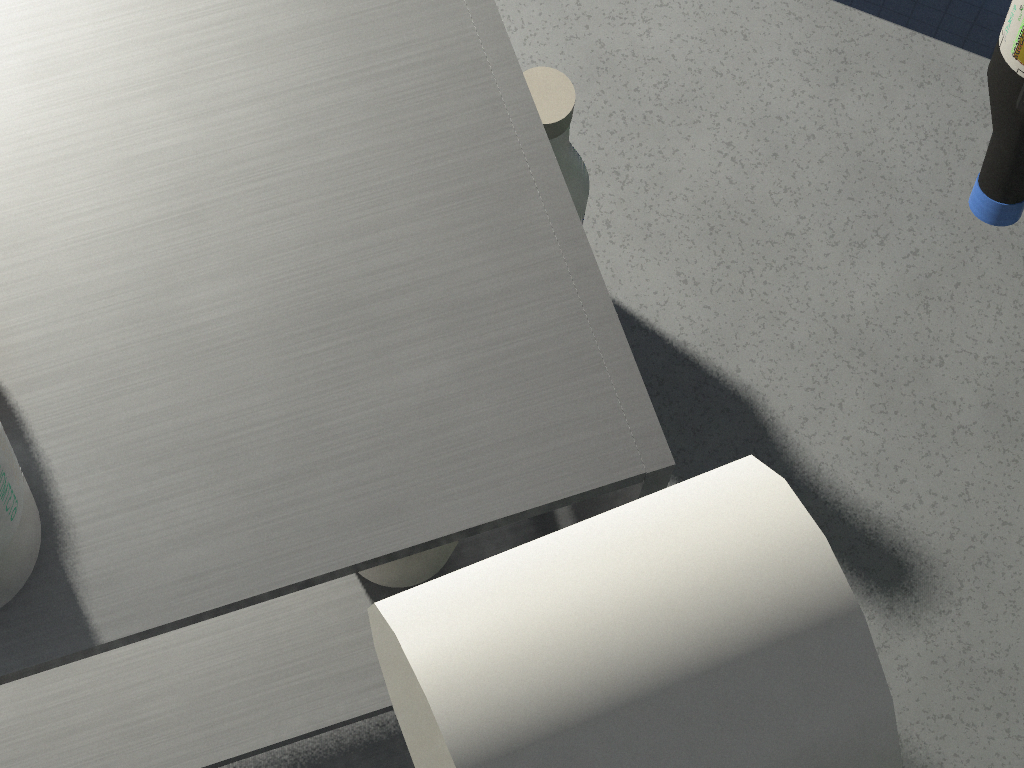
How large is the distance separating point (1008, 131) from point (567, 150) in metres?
0.25

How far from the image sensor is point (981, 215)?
125.6 centimetres

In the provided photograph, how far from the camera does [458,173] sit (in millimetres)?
795

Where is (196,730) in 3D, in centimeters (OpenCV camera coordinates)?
(-13.0, 14.3, 94.5)

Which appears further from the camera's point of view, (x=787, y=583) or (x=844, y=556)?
(x=844, y=556)

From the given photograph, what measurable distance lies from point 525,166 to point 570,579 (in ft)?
0.97

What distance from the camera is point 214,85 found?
802 mm

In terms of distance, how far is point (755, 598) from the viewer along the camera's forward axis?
0.52 m

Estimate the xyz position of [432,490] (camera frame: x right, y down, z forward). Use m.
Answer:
(-0.026, 0.035, 0.754)

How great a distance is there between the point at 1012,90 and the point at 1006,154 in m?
0.05

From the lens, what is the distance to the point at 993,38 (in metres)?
1.40

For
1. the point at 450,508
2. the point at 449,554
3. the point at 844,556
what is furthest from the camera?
the point at 844,556

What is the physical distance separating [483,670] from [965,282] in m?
0.84

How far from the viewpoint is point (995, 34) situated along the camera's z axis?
139.5cm

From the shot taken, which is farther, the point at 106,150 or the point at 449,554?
the point at 449,554

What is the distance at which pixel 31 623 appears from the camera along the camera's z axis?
73.0 cm

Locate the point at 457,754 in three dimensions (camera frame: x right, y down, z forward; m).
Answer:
(-0.012, 0.081, 0.504)

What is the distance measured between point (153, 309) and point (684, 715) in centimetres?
31.9

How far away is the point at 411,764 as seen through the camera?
46.06 inches

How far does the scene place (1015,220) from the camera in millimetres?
1258

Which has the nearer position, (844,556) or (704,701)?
(704,701)

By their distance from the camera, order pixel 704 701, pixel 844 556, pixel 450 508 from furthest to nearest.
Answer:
pixel 844 556 → pixel 450 508 → pixel 704 701

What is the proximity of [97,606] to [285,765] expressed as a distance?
450 mm
